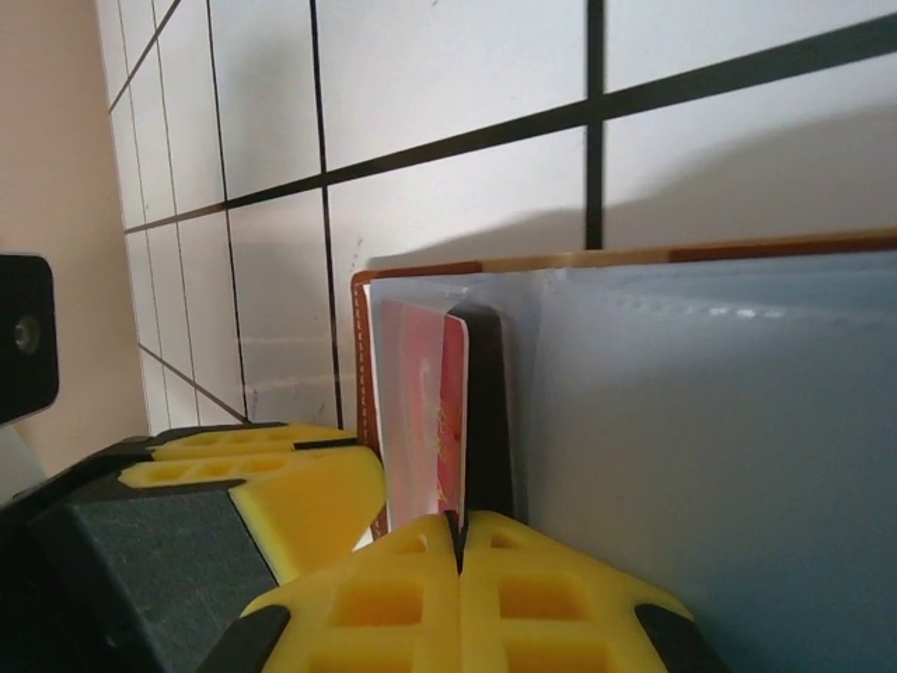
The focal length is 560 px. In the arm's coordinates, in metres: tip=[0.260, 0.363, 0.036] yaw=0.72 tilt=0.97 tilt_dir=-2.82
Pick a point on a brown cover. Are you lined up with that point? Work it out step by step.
Brown cover: pixel (873, 239)
Where the gripper would land if lowered vertically: (555, 510)
Gap right in the image ≈ 0.048 m
Gap up in the image ≈ 0.048 m
Image right, in the arm's axes = (cos(yaw), sin(yaw)) = (cos(0.72), sin(0.72)) = (0.752, 0.659)
Image up, in the arm's axes = (-sin(yaw), cos(yaw)) = (-0.659, 0.752)
Move = gap right × image right + gap up × image up = 0.048 × (0.752, 0.659) + 0.048 × (-0.659, 0.752) = (0.004, 0.068) m
Target = tip + move = (0.260, 0.363) + (0.004, 0.068) = (0.264, 0.431) m
Distance to move = √(0.004² + 0.068²) = 0.068 m
Lined up (within 0.02 m)? 0.068 ≥ 0.02, so no
